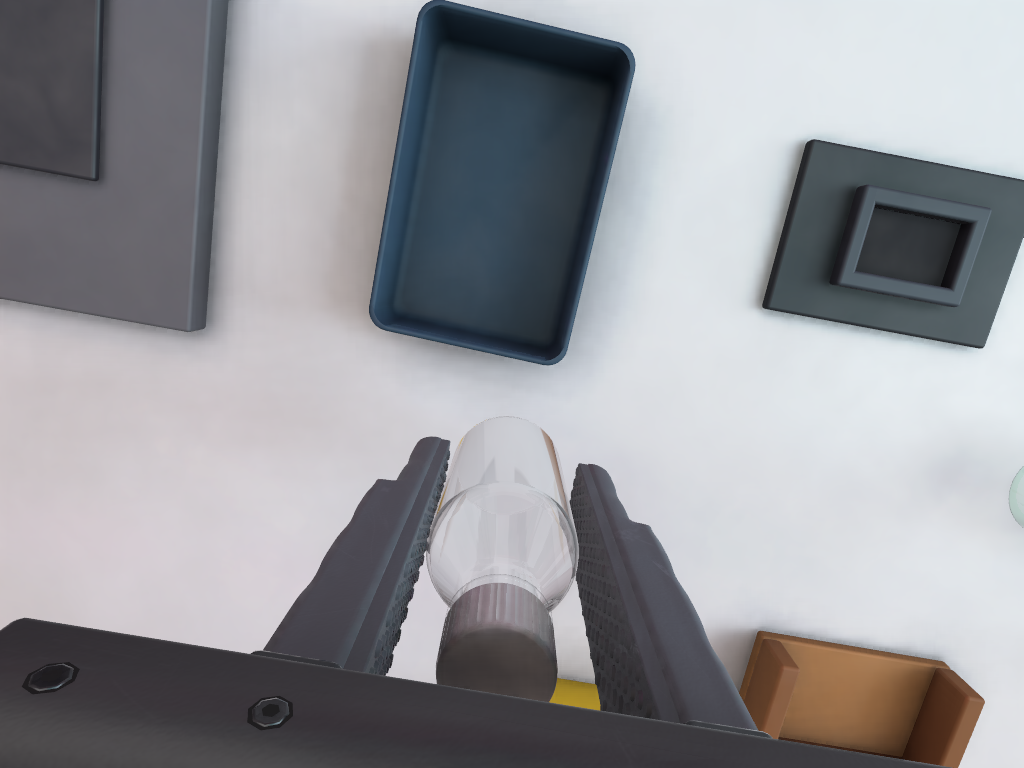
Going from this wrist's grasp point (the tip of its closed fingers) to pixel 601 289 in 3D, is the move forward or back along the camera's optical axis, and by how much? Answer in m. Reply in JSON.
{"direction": "forward", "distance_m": 0.116}

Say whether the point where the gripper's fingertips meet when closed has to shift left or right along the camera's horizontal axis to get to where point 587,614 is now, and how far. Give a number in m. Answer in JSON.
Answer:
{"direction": "right", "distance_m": 0.020}

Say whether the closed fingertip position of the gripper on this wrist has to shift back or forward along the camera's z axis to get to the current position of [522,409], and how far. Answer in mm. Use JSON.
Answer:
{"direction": "forward", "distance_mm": 130}

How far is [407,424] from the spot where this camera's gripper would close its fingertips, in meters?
0.147

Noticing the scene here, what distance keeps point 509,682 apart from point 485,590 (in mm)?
19

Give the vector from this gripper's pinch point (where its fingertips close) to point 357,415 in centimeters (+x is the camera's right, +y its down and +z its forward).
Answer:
(-9.0, -1.7, 13.2)

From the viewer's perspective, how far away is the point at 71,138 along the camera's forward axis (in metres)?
0.285

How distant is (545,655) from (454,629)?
0.78 inches

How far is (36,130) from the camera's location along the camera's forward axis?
0.284 metres

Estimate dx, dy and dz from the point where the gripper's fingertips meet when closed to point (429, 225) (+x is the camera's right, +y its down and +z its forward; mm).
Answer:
(-44, -122, 106)

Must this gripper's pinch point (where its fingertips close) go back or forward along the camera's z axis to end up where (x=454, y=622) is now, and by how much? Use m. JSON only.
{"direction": "back", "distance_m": 0.082}

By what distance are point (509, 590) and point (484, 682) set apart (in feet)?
0.064

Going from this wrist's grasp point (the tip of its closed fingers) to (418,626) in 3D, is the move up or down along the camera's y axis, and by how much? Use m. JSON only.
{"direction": "down", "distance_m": 0.120}

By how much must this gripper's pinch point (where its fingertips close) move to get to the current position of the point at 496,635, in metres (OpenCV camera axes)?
(-0.002, 0.017, -0.088)

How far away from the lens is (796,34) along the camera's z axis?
29.4 centimetres

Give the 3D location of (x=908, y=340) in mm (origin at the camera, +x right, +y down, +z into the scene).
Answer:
(226, -25, 326)

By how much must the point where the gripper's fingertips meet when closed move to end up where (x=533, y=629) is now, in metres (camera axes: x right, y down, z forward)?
(0.006, 0.016, -0.085)

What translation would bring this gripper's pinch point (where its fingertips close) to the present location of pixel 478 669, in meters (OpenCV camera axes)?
(-0.006, 0.024, -0.086)

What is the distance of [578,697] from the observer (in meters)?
0.358

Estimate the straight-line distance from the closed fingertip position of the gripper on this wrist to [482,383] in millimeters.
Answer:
133
